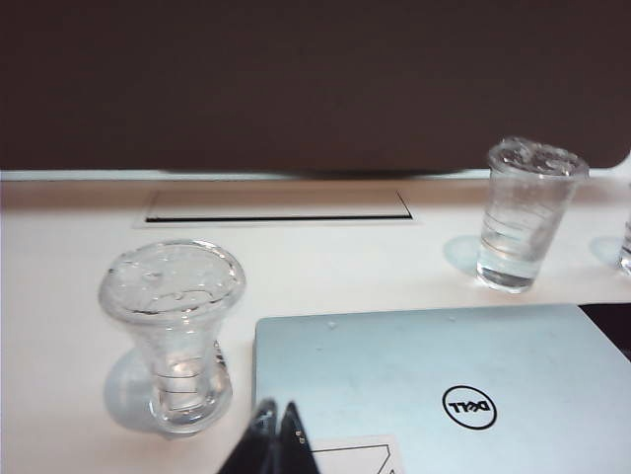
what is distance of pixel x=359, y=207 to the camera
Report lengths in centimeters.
68.7 centimetres
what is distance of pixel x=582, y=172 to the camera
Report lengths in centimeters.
44.9 centimetres
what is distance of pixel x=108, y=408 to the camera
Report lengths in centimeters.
35.7 centimetres
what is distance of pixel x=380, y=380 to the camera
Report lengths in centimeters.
37.3 centimetres
